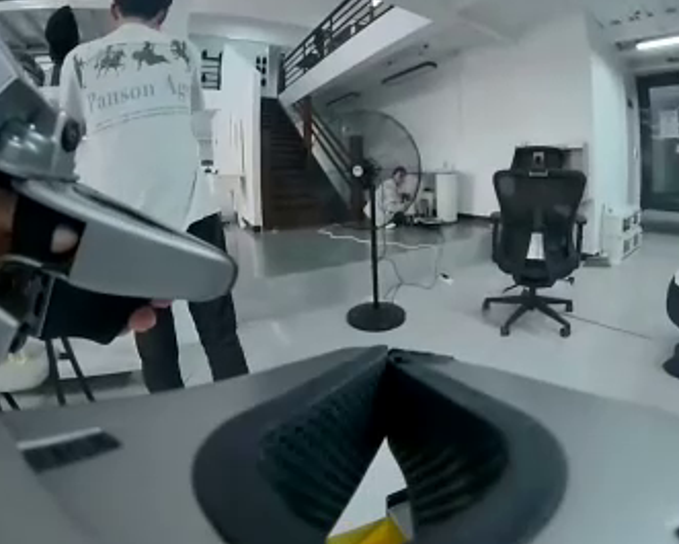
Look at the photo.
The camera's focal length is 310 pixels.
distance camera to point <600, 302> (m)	1.98
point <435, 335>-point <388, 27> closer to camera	point <435, 335>
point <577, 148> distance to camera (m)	2.56
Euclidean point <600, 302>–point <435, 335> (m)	1.40
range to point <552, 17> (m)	2.21
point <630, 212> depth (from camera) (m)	2.61
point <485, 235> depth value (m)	3.33
